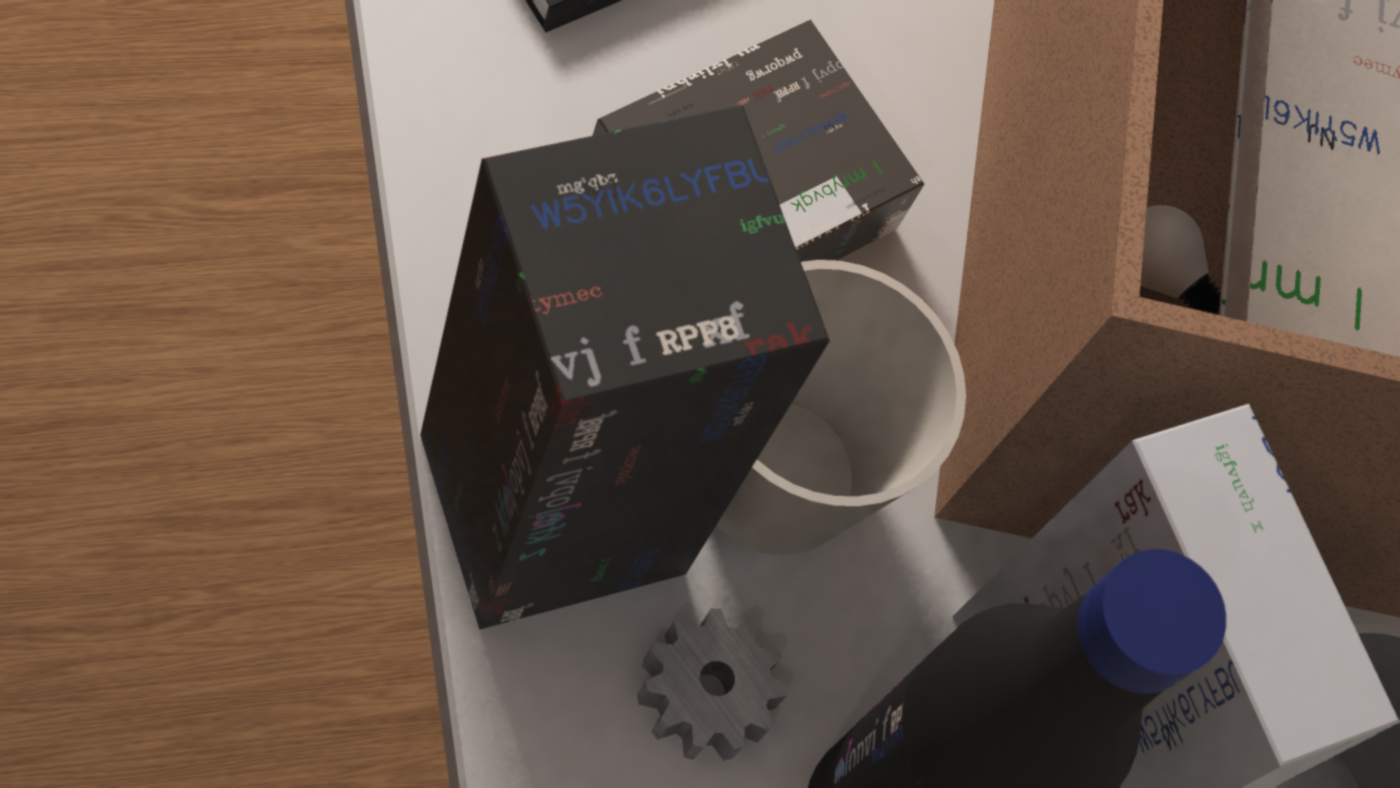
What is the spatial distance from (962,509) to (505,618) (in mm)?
158

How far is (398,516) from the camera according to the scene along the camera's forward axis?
60.30 inches

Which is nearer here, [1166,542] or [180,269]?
[1166,542]

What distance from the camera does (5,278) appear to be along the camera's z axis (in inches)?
60.68

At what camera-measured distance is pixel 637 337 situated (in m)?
0.561

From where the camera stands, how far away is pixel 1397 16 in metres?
0.780

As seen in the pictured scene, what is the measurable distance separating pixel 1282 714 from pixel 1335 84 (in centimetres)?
26.4

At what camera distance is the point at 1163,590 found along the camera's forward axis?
52.5 cm

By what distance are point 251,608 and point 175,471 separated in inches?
4.23

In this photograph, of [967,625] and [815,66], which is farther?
[815,66]

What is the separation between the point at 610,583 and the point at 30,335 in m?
0.911

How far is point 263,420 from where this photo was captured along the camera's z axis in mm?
1539

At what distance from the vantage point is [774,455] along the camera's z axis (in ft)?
2.519

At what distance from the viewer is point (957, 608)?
76.4 centimetres

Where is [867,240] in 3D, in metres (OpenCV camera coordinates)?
(0.059, -0.054, 0.804)

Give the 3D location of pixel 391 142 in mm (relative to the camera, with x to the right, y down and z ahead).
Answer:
(-107, -87, 789)

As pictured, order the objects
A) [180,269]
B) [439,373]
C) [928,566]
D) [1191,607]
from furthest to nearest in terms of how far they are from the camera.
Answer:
[180,269] → [928,566] → [439,373] → [1191,607]
